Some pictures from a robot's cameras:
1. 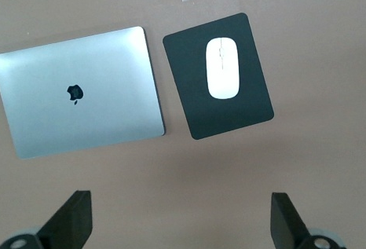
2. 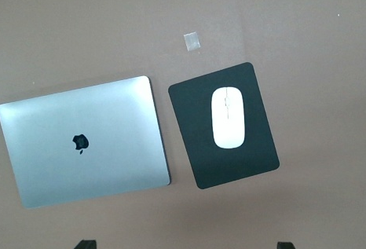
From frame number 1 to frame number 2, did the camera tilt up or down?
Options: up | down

up

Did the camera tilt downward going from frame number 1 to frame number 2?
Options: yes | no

no

